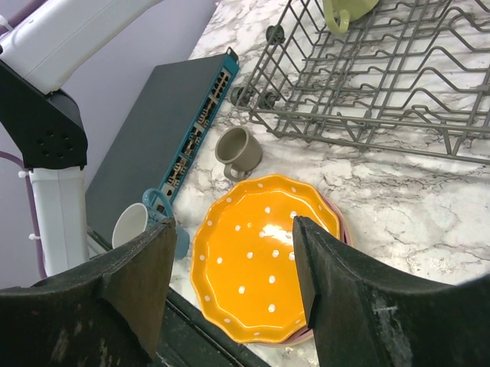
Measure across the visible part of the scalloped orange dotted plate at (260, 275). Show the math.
Physical span ≈ 19.2 cm
Opposite edges: (229, 335), (292, 179)
Apparent span = √((292 − 229)² + (335 − 179)²) = 168 px
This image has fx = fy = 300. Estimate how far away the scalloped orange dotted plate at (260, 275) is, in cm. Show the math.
Distance from the camera = focal length × physical span ÷ apparent span = 300 × 19.2 ÷ 168 = 34.3 cm
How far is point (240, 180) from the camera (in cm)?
48.9
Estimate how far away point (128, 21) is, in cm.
30.3
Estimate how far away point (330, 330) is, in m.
0.093
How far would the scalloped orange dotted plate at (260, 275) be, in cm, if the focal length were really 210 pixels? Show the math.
Distance from the camera = focal length × physical span ÷ apparent span = 210 × 19.2 ÷ 168 = 24.0 cm
